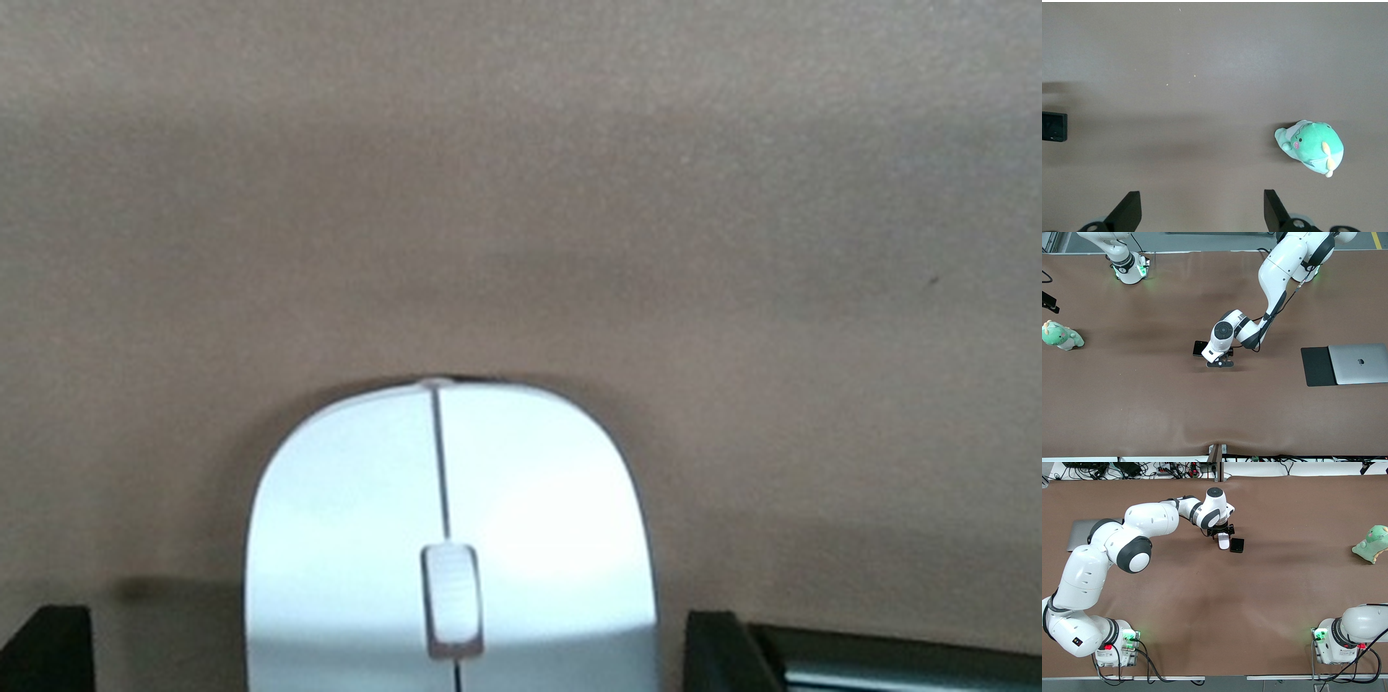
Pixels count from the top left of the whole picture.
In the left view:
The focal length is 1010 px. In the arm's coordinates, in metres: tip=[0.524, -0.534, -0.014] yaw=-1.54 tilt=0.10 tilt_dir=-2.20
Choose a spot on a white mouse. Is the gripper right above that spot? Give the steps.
White mouse: at (450, 653)
Where the gripper would land: (388, 670)
Offset right in the image ≈ 0.009 m
Offset up in the image ≈ 0.018 m
Image right, in the arm's axes = (cos(yaw), sin(yaw)) = (cos(-1.54), sin(-1.54)) = (0.031, -1.000)
Image up, in the arm's axes = (-sin(yaw), cos(yaw)) = (1.000, 0.031)
Move = offset right × image right + offset up × image up = 0.009 × (0.031, -1.000) + 0.018 × (1.000, 0.031) = (0.018, -0.008) m
New position = tip + move = (0.524, -0.534) + (0.018, -0.008) = (0.542, -0.542) m
Length of the move = √(0.018² + (-0.008)²) = 0.01970 m
Lined up (within 0.02 m)? 0.01970 < 0.02, so yes
